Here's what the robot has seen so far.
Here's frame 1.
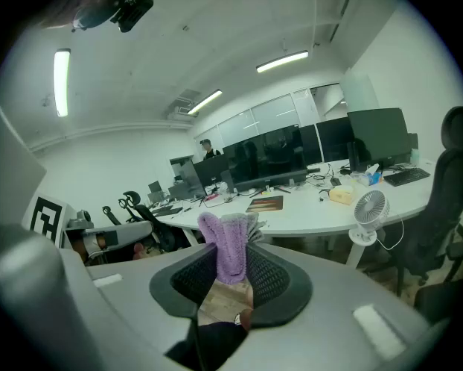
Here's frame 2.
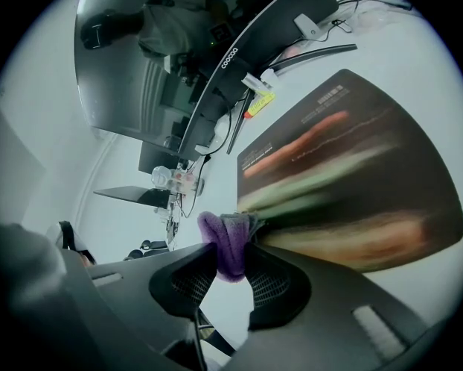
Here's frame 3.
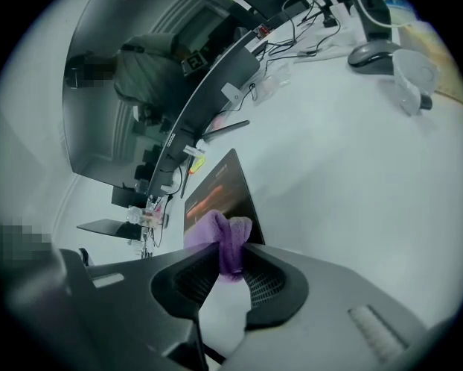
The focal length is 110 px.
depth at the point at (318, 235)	0.08 meters
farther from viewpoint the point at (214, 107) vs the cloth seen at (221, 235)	the point at (214, 107)
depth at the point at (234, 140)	0.23 meters
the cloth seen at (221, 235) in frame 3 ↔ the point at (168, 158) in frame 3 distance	0.33 meters
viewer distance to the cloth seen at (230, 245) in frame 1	0.10 meters
